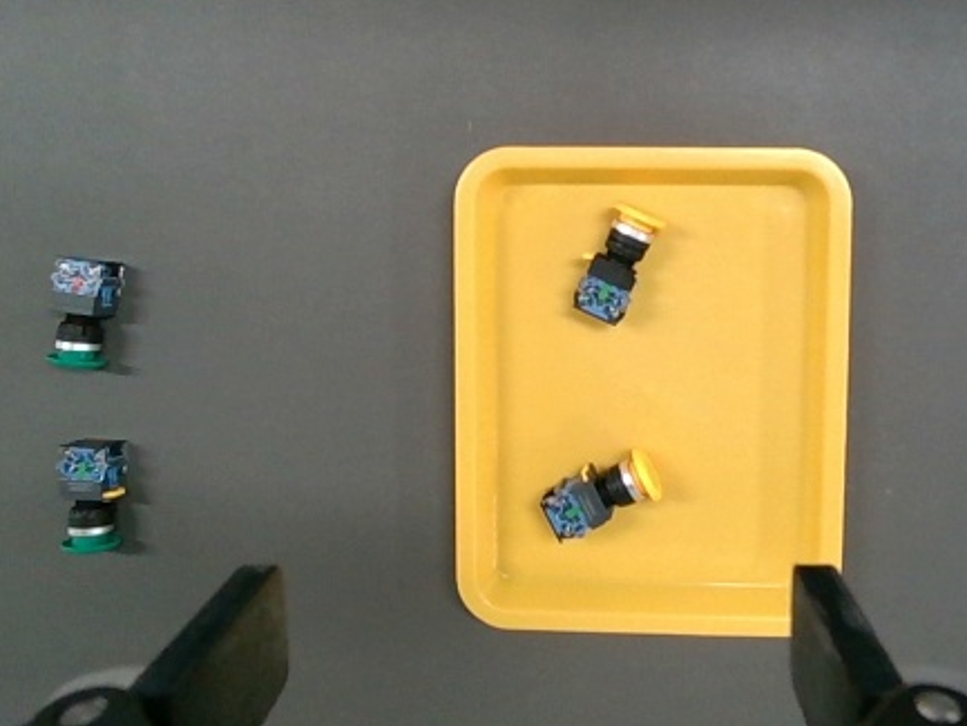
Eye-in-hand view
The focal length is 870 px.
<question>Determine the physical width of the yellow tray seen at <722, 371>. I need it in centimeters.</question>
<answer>approx. 26.3 cm</answer>
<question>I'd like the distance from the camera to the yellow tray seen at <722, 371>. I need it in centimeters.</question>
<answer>approx. 60.6 cm</answer>
